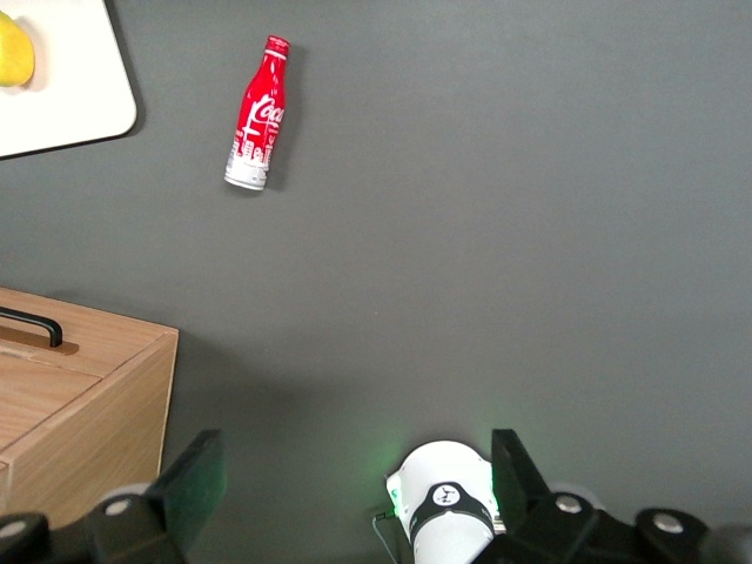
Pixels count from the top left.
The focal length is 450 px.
In the real scene, the coke bottle at pixel (259, 112) and the tray at pixel (71, 112) are separated by 28 centimetres, point to point.
The longest visible dimension of the coke bottle is 18 centimetres.
The breadth of the coke bottle is about 5 centimetres.
In camera coordinates, the tray has a depth of 60 centimetres.
